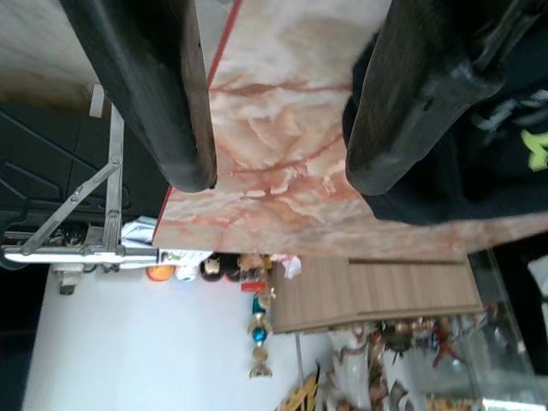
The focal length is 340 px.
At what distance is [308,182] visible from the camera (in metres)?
0.447

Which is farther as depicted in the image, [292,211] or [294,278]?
[294,278]

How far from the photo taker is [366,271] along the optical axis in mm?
1047

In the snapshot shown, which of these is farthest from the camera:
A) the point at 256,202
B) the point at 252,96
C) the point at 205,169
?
the point at 256,202

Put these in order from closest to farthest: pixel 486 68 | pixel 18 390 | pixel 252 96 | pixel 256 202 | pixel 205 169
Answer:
pixel 486 68 < pixel 205 169 < pixel 252 96 < pixel 256 202 < pixel 18 390

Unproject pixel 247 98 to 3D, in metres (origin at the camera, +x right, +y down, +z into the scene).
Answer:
(-0.022, -0.096, 0.289)

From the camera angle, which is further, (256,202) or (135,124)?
(256,202)

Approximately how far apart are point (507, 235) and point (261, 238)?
0.587 metres

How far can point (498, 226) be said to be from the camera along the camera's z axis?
0.725 m

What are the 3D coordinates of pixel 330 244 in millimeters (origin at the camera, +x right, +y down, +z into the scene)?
(121, 72, 742)

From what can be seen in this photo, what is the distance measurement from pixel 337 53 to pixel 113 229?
1.148ft

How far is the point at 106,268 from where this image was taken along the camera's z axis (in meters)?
1.253

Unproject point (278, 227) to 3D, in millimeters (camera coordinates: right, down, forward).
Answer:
(8, 28, 602)

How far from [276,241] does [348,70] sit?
0.458m

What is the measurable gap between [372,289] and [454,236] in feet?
1.105

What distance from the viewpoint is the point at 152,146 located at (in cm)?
7.4

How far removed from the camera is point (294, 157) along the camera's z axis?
383 millimetres

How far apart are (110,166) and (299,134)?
11.48 inches

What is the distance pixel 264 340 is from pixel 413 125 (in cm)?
140.9

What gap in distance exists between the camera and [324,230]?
0.645 meters

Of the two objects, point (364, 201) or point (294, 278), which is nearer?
point (364, 201)

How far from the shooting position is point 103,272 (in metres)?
1.271

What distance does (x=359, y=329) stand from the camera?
1247mm
